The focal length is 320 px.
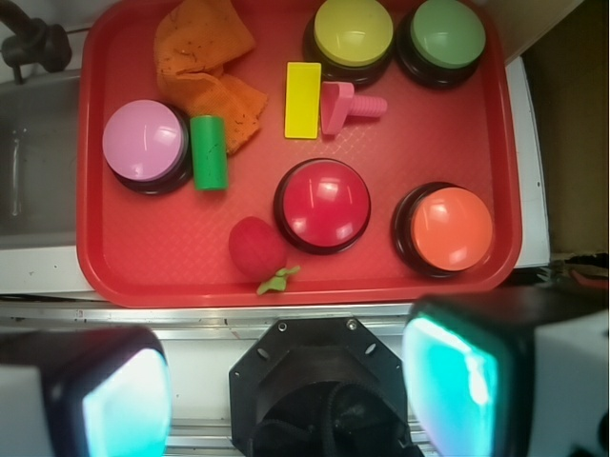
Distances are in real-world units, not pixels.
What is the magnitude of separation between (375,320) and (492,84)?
0.848 ft

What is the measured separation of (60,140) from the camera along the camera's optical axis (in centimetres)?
29.3

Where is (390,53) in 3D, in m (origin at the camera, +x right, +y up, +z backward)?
(0.093, 0.166, -0.282)

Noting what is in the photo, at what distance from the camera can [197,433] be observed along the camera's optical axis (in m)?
0.273

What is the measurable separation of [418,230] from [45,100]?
38.1 centimetres

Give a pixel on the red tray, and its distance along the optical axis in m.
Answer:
(96, 189), 0.281 m

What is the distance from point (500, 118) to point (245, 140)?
246 millimetres

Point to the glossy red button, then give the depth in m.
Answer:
(323, 205), 0.258 m

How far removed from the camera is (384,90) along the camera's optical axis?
0.296 metres

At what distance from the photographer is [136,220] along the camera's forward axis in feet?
0.936

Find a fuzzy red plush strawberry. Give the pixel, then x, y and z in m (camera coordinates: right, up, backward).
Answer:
(255, 248), at (-0.027, -0.012, -0.247)

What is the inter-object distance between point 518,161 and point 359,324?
9.10 inches

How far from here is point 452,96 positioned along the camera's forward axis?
0.299 metres

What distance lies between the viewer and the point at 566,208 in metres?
0.287

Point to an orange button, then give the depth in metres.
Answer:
(450,228), 0.262 metres

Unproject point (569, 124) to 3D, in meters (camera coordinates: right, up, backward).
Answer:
(0.269, 0.105, -0.275)

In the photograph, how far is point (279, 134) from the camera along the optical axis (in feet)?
0.958

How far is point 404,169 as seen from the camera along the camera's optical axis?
0.966 ft
